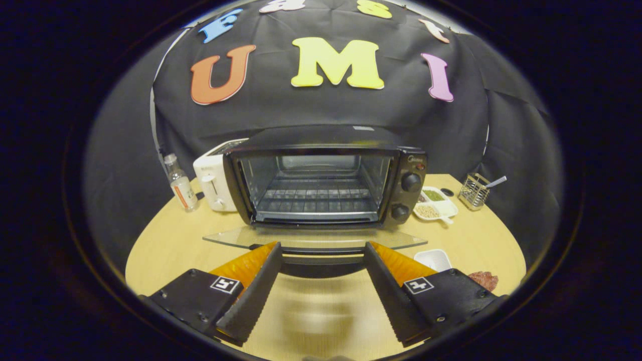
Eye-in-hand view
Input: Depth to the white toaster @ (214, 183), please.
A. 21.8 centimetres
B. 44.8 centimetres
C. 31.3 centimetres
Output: C
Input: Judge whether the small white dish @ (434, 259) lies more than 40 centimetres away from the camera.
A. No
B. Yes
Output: A
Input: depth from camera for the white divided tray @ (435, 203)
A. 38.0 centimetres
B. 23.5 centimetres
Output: A
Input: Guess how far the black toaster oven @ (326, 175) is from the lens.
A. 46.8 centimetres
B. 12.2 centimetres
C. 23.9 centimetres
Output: A
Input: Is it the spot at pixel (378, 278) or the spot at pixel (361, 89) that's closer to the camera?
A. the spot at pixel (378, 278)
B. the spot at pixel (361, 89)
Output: A
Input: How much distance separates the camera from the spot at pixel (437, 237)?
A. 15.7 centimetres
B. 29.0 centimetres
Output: B
